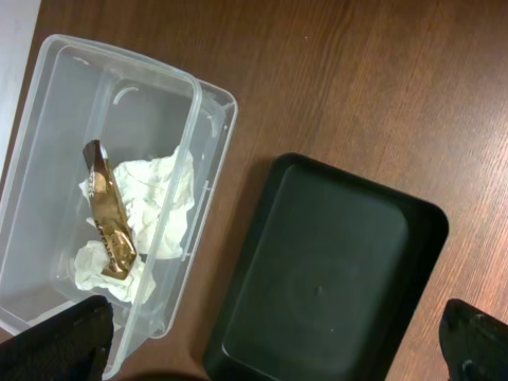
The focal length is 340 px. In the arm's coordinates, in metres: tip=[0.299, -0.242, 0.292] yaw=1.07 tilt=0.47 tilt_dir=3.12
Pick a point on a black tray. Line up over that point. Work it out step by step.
Black tray: at (344, 242)
Where the gripper would land: (337, 217)
Offset right in the picture: about 0.009 m
Offset up in the picture: about -0.028 m
Picture right, in the arm's axes = (cos(yaw), sin(yaw)) = (cos(1.07), sin(1.07)) = (0.480, 0.877)
Picture up, in the arm's axes = (-sin(yaw), cos(yaw)) = (-0.877, 0.480)
Move = offset right * picture right + offset up * picture up = 0.009 * (0.480, 0.877) + (-0.028) * (-0.877, 0.480) = (0.029, -0.006) m
Goal = tip + move = (0.299, -0.242) + (0.029, -0.006) = (0.328, -0.248) m
Distance to move = sqrt(0.029^2 + (-0.006)^2) = 0.030 m
Already lined up (within 0.02 m)? 0.030 >= 0.02, so no
